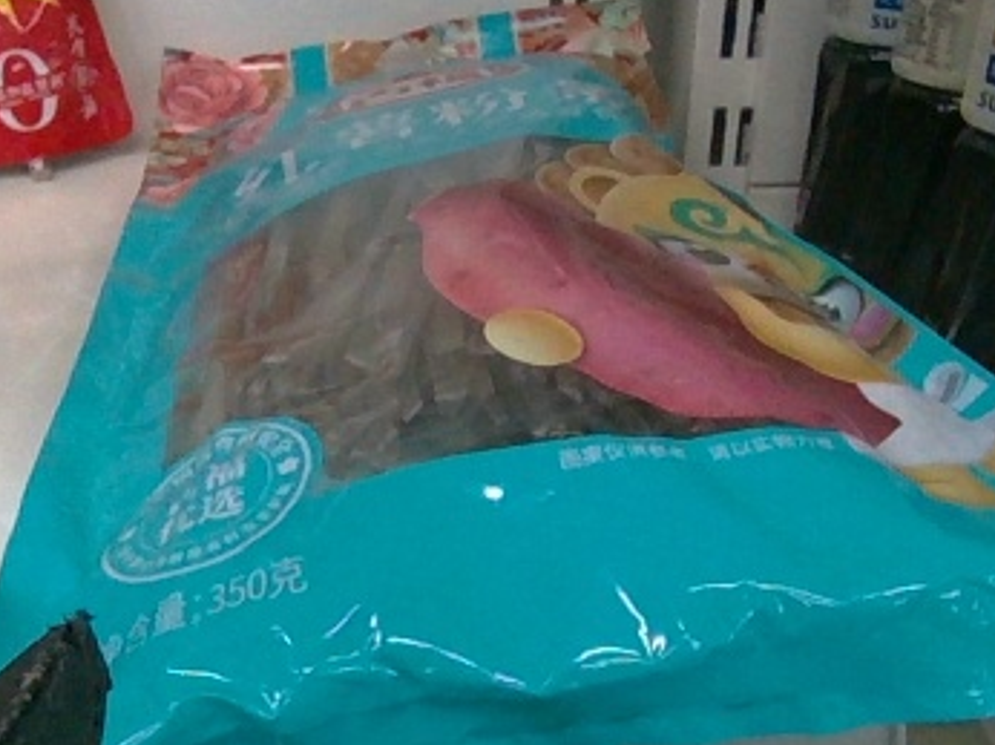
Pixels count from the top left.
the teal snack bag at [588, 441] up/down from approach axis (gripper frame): 3.7 cm down.
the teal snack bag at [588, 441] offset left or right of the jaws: 1.3 cm right.
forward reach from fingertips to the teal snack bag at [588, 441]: 9.9 cm.
